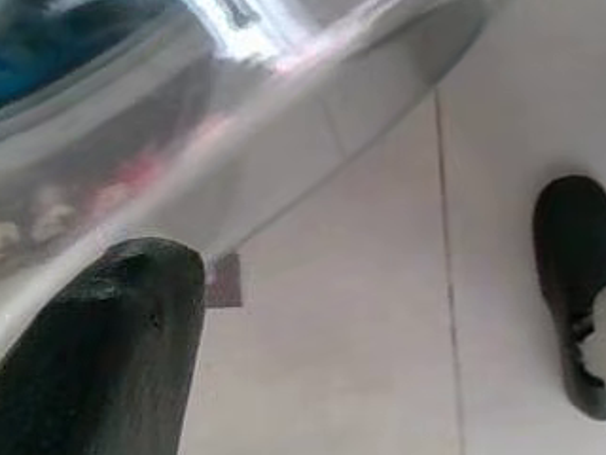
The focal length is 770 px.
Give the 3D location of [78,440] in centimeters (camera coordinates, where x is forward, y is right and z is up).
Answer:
(6.4, -1.8, -1.7)

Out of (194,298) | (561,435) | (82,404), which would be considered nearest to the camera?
(82,404)

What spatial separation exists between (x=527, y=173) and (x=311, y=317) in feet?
0.701

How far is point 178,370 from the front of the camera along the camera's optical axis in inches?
3.66

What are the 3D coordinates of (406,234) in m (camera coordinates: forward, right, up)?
(0.630, 0.086, -0.006)

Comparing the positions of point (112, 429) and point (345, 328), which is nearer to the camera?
point (112, 429)

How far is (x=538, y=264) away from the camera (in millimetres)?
603

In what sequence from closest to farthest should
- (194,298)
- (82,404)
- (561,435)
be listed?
(82,404)
(194,298)
(561,435)

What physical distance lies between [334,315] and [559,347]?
18.6 centimetres

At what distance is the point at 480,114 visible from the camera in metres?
0.612

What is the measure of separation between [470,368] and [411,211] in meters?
0.137

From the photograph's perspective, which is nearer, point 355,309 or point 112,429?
point 112,429

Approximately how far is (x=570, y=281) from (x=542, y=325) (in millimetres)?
51

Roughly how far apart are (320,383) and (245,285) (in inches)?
4.11

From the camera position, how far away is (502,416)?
0.618 metres

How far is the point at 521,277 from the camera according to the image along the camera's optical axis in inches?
24.04

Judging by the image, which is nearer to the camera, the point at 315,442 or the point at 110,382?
the point at 110,382

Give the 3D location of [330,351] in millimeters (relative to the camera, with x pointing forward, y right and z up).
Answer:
(647, 24, -104)

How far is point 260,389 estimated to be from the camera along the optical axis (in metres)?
0.659

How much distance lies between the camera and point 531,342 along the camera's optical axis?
0.611 meters

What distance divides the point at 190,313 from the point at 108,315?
0.069 ft

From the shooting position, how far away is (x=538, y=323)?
0.610 meters

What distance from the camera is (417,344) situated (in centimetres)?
63.1
